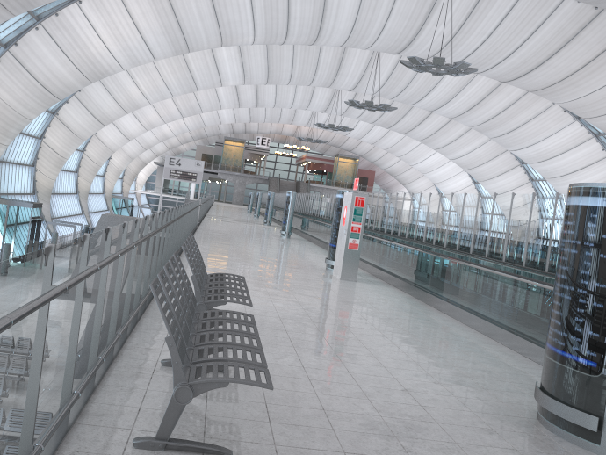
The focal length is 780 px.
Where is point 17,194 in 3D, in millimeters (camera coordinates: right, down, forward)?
(-21028, -2433, 57242)

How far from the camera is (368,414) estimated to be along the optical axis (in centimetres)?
563

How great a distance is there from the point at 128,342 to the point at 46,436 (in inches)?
123

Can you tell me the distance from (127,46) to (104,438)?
138 ft

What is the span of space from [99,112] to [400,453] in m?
60.7

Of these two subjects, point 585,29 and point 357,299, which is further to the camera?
point 585,29

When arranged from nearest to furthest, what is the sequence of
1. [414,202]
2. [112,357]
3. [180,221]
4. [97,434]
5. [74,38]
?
1. [97,434]
2. [112,357]
3. [180,221]
4. [414,202]
5. [74,38]

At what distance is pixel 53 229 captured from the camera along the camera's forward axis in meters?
52.2

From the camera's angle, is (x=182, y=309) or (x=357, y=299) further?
(x=357, y=299)

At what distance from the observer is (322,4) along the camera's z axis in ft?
140

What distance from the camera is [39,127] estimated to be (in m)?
59.1

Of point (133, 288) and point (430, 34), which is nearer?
point (133, 288)

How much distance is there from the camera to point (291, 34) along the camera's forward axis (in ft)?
152

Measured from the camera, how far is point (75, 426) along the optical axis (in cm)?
444

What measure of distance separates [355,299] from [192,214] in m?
11.9

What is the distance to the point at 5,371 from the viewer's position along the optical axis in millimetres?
3179

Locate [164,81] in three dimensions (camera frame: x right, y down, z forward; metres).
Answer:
(-11.01, -11.65, 61.64)

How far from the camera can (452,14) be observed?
4299 centimetres

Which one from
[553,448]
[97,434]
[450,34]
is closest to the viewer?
[97,434]

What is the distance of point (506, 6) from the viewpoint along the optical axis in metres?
41.9

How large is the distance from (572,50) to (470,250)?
31645 millimetres

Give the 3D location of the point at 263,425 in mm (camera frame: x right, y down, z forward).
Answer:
(-247, 1253, 4980)

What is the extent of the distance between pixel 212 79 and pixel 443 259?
5251 cm
